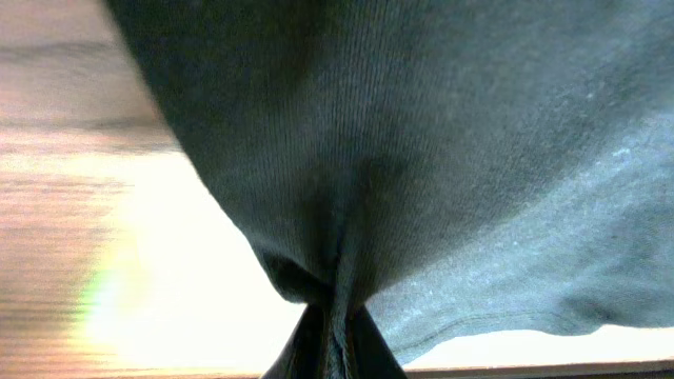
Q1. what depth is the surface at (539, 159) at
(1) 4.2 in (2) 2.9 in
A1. 2

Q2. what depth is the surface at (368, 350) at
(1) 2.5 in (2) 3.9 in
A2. 1

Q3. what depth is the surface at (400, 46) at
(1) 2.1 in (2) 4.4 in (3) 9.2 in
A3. 1

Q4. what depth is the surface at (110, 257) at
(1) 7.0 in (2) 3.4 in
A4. 2

